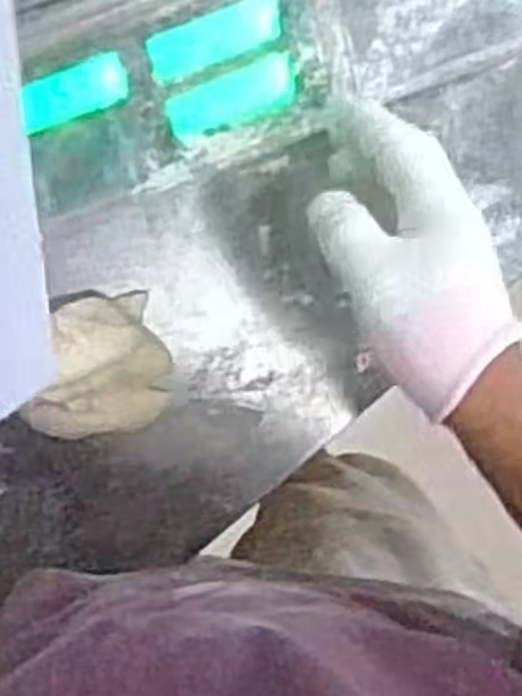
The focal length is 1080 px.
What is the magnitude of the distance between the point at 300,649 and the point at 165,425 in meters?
0.301

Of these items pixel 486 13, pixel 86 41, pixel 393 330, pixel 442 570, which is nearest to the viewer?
pixel 393 330

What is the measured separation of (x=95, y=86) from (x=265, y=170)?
0.125 metres

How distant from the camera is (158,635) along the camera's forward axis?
35.5 cm

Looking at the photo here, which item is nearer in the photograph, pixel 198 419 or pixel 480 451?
pixel 480 451

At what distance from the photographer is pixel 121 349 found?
600 millimetres

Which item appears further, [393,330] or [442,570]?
[442,570]

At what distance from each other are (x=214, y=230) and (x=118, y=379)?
0.345ft

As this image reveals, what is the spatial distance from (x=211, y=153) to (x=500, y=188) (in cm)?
18.0

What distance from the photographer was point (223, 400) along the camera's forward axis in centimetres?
63.7

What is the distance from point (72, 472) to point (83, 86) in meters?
0.221

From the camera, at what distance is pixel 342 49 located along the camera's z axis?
22.63 inches

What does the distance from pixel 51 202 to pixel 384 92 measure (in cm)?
18.8

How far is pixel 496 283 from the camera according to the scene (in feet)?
1.623

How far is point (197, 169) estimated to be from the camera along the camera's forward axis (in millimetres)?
588

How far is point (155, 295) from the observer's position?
634 mm

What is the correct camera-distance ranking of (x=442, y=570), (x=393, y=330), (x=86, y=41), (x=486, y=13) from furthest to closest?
1. (x=442, y=570)
2. (x=486, y=13)
3. (x=86, y=41)
4. (x=393, y=330)

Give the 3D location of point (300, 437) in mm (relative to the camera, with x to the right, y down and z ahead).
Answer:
(24, 54, 648)

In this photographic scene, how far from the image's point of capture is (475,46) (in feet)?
1.956

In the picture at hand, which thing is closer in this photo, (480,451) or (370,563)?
(480,451)

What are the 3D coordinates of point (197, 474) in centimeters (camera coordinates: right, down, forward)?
(-3.8, 7.5, 63.8)

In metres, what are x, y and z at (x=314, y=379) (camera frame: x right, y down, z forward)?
(0.032, 0.019, 0.646)

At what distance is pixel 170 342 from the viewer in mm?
634
